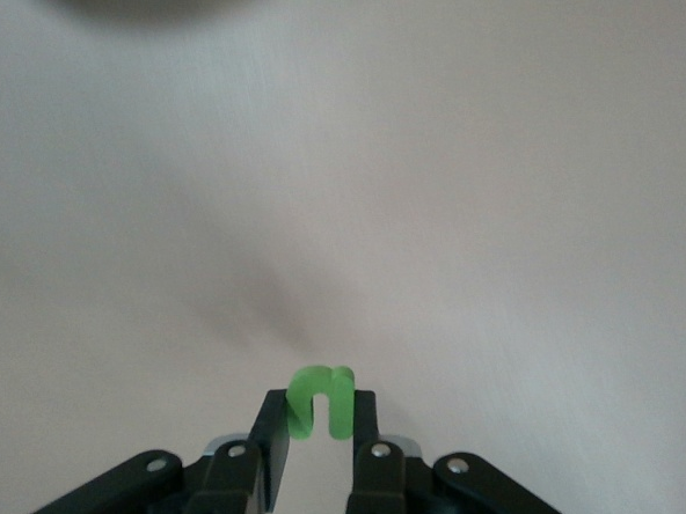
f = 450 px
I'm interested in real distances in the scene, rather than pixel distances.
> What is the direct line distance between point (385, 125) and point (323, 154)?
Around 32 millimetres, point to point.
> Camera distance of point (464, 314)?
Roughly 217 millimetres from the viewpoint.
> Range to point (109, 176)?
215 millimetres from the camera.
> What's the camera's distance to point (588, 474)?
Depth: 220 millimetres.
